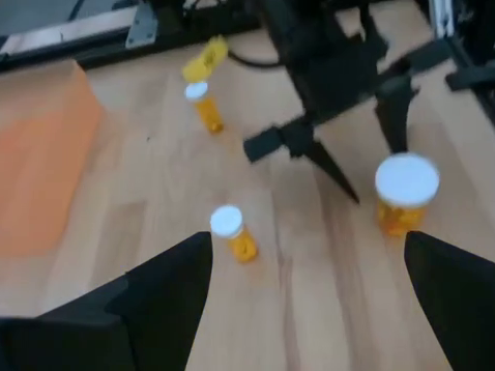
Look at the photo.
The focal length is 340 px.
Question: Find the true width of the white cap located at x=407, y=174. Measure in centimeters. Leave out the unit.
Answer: 4.4

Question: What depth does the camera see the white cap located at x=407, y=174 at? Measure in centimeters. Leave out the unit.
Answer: 24.9

